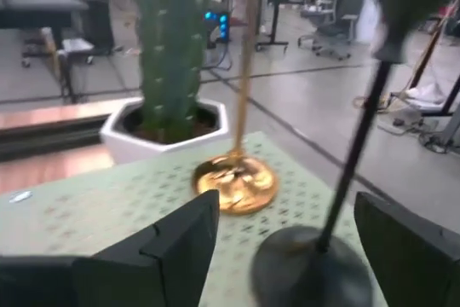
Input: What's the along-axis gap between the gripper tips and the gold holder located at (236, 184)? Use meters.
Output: 0.081m.
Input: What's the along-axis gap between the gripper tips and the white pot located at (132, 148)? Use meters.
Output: 0.164m.
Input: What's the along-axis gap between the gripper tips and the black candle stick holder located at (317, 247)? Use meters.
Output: 0.022m.
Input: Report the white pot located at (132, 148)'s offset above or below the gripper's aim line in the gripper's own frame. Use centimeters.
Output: Down: 3.4cm.
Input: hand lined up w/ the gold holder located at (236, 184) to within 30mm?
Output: No.
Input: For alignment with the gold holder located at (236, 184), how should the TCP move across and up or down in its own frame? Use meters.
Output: Left: 0.029m, then down: 0.032m.
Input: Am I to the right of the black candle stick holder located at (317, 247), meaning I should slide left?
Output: No.
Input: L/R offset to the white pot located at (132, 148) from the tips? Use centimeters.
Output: Left: 13.9cm.
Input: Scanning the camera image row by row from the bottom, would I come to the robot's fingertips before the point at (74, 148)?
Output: Yes.
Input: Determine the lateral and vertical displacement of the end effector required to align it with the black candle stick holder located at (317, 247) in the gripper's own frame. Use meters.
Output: Right: 0.018m, then down: 0.039m.
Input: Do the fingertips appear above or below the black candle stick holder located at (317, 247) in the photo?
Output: Above.
